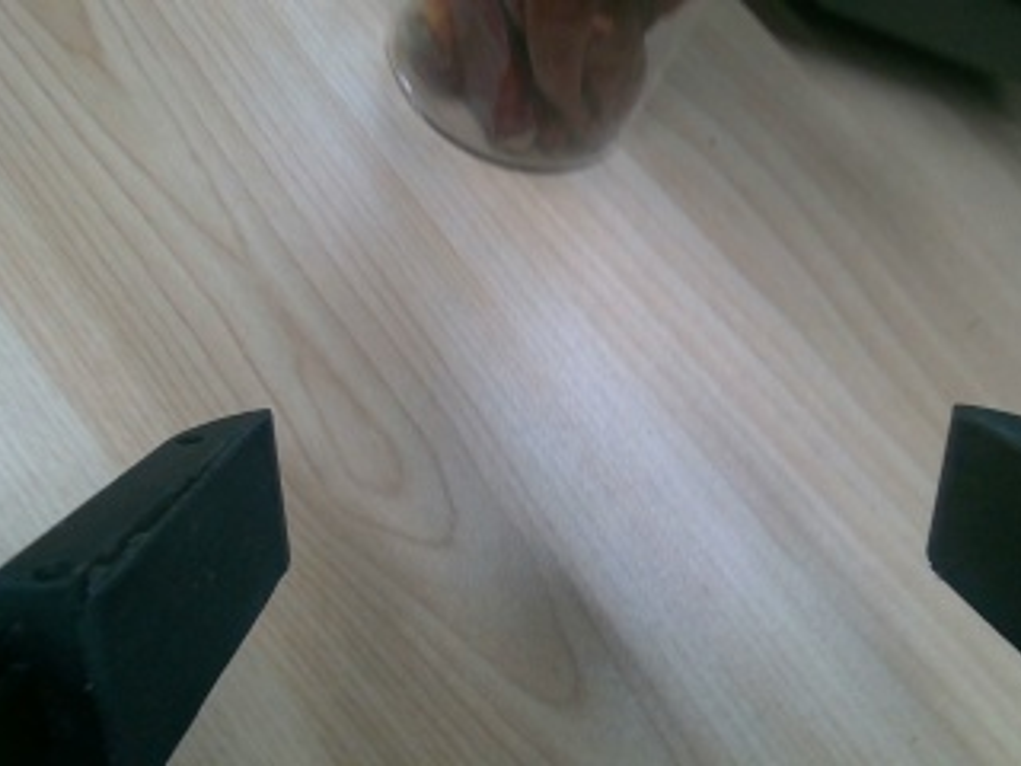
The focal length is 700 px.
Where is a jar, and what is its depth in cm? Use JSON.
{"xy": [524, 71], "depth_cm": 13.8}
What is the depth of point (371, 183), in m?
0.15
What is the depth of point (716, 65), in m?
0.20
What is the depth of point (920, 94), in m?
0.22
